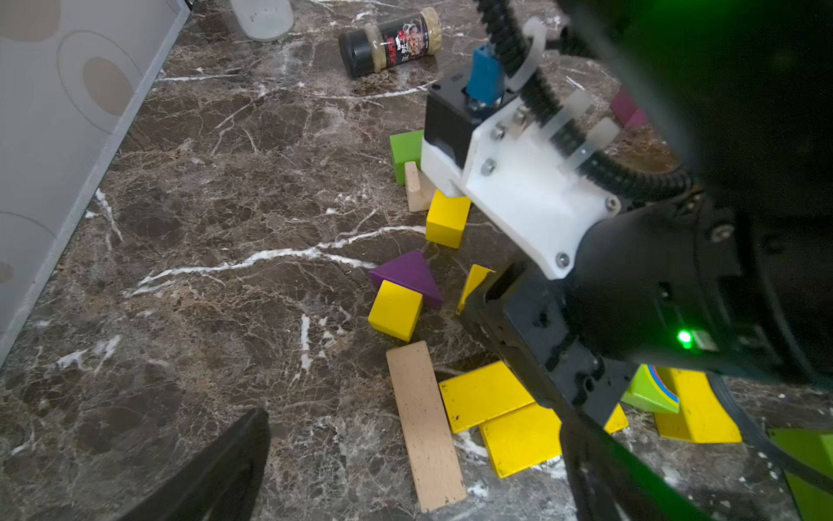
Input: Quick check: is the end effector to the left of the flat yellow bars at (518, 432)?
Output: yes
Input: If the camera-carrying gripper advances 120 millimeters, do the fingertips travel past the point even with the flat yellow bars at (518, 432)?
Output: yes
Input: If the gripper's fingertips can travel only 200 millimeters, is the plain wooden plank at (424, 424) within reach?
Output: yes
